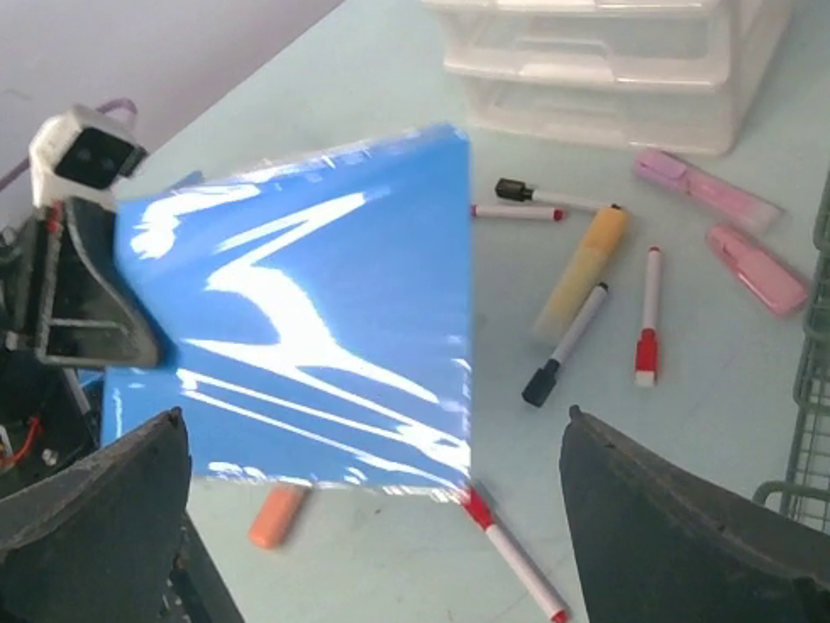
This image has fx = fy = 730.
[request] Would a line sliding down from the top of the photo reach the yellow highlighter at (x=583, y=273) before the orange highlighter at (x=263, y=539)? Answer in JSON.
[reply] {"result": "yes"}
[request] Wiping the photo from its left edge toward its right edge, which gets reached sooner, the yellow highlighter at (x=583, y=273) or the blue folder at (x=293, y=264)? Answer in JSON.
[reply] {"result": "the blue folder"}
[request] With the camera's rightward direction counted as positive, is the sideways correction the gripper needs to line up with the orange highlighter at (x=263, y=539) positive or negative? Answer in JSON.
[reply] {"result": "negative"}
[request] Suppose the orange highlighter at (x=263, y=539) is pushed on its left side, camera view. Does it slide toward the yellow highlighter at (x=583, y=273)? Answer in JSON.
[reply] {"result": "yes"}
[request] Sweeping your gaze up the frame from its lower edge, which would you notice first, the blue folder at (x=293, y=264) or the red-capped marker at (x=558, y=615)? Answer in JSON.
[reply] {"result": "the red-capped marker"}
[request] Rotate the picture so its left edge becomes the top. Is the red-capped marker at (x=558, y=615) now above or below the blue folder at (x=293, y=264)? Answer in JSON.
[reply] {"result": "below"}
